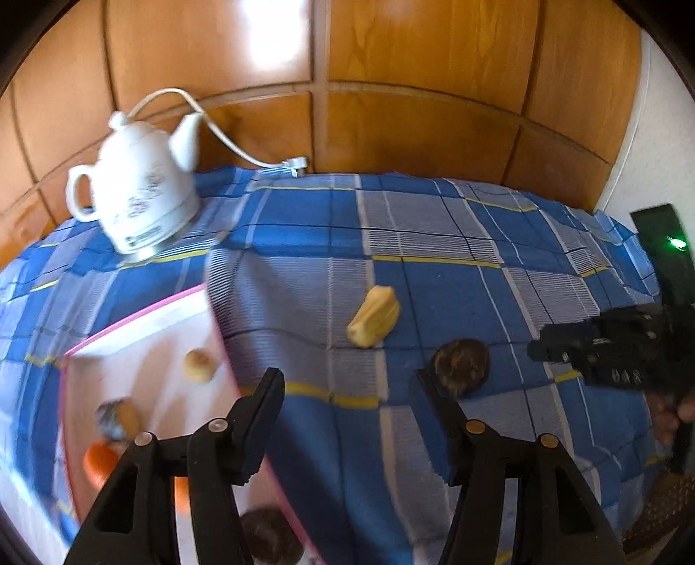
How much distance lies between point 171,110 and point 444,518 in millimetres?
622

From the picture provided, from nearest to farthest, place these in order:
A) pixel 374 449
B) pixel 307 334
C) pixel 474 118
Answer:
pixel 374 449 → pixel 307 334 → pixel 474 118

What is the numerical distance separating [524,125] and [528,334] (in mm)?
423

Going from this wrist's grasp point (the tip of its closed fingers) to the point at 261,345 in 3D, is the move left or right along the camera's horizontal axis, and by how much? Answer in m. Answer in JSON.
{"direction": "left", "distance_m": 0.062}

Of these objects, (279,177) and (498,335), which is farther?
(279,177)

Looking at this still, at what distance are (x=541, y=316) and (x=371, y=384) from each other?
8.50 inches

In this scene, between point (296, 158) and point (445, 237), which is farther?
point (296, 158)

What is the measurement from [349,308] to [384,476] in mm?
146

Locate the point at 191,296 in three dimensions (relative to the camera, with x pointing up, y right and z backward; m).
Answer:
(0.006, -0.133, -0.204)

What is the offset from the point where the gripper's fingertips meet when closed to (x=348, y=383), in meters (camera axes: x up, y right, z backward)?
(-0.026, 0.003, -0.065)

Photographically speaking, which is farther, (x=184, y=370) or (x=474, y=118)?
(x=474, y=118)

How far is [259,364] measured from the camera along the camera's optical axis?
0.183m

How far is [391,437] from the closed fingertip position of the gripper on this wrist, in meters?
0.079

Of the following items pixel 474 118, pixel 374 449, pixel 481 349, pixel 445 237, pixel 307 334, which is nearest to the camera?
pixel 374 449

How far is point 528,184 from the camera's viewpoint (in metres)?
0.449

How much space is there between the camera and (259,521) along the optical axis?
0.108 meters

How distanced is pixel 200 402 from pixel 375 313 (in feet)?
0.502

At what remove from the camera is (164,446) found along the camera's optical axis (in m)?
0.062

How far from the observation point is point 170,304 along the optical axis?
7.81 inches

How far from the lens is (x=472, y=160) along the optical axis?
1.375 feet

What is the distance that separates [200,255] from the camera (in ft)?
0.878

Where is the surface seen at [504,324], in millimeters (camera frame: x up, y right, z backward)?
(-22, 162, -239)

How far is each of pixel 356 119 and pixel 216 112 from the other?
236 millimetres

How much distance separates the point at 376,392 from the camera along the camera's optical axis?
193 mm

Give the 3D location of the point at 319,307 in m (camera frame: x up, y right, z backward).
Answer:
(-0.004, -0.023, -0.240)

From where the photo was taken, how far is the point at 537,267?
29.8 centimetres

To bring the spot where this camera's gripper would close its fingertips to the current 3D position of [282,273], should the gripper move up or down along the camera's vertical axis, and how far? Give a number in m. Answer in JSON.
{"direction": "up", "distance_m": 0.065}
